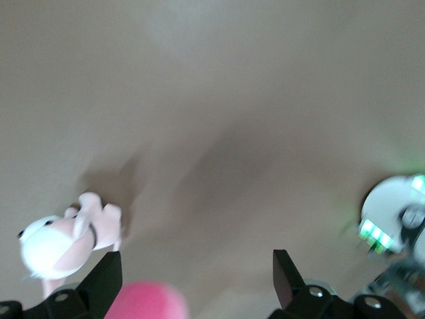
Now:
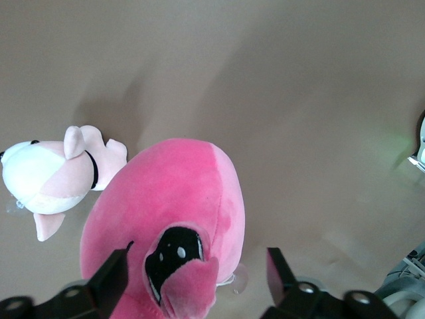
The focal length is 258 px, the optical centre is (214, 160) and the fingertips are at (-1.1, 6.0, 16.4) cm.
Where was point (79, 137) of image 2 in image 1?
[85, 223]
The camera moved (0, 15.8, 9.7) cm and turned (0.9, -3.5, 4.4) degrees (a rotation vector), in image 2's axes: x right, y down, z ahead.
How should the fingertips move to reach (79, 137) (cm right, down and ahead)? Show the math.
In image 1: (85, 223)
Lens distortion: small
Without the rotation = (85, 223) rotated by (-0.9, 3.5, -4.4) degrees = (109, 234)
Parallax in y = 234 - 137 = 97 px
Pixels from centre = 234 - 160 = 74 px
Depth = (focal length * move down - pixels from centre * move ahead) / parallax = (258 * 15.8 - 74 * 9.7) / 97 = (4076.4 - 717.8) / 97 = 3358.6 / 97 = 34.6 cm
Right of the camera = (x - centre x) * depth / focal length = (79 - 214) * 34.6 / 258 = -18.1 cm
Down from the camera = (y - centre y) * depth / focal length = (137 - 160) * 34.6 / 258 = -3.1 cm
From the fingertips = (right, down, depth) - fingertips = (-18.1, -3.1, 34.6) - (-1.1, 6.0, 16.4) = (-17.0, -9.1, 18.2) cm
Is that point where the fingertips would close? no
